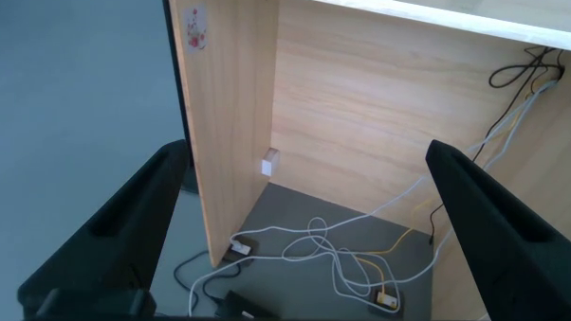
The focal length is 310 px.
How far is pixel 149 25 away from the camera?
258.5 centimetres

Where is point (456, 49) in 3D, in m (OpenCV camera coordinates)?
(0.477, -0.308, 0.867)

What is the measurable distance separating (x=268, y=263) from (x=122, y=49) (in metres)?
2.00

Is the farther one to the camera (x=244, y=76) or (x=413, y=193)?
(x=413, y=193)

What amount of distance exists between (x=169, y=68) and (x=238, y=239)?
1.43 meters

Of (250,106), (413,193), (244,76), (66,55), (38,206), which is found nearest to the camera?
(244,76)

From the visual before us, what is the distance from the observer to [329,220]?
1.35 m

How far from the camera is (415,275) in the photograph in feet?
3.90

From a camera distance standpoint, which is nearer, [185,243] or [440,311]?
[440,311]

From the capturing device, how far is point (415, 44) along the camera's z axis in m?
0.89

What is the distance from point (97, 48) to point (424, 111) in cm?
236.5

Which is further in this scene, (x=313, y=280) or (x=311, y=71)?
(x=313, y=280)

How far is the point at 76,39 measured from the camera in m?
2.42

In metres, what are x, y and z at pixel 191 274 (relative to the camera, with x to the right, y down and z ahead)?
(-0.344, 0.419, 1.160)

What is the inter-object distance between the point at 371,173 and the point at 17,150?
174.1 centimetres

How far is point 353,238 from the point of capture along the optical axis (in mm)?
1292

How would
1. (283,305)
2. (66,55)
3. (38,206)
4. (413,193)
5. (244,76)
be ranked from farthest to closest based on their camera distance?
(66,55) > (38,206) > (413,193) > (283,305) > (244,76)

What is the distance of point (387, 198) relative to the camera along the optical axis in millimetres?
1298

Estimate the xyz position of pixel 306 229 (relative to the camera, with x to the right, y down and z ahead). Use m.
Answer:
(0.092, 0.288, 1.309)

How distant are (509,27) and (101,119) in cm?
193.2

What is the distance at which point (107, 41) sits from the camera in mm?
2415

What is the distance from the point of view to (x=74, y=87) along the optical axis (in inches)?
79.00

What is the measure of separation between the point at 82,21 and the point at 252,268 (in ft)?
8.70
